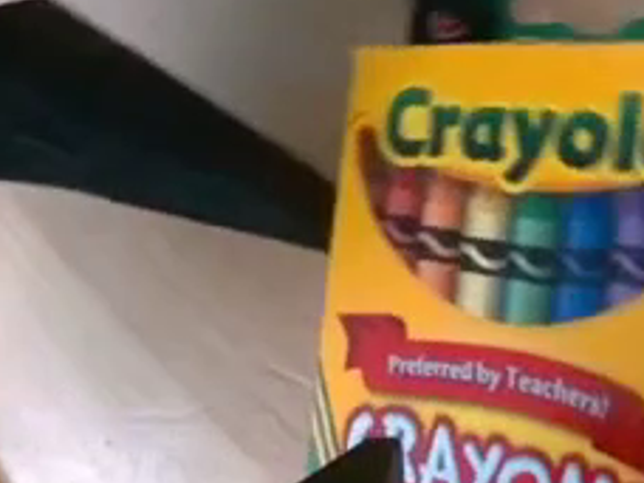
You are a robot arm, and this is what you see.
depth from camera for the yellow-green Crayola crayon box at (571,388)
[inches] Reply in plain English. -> The distance between the lens and the yellow-green Crayola crayon box at (571,388) is 4.3 in.
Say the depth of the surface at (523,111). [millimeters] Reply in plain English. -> The range from the camera to the surface at (523,111) is 119 mm.
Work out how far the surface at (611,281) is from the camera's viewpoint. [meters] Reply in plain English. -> Seen from the camera, the surface at (611,281) lies at a depth of 0.107 m.
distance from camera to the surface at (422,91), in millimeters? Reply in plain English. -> The camera is separated from the surface at (422,91) by 133 mm.
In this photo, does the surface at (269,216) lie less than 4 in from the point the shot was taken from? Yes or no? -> no
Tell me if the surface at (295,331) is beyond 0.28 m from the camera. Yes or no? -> no
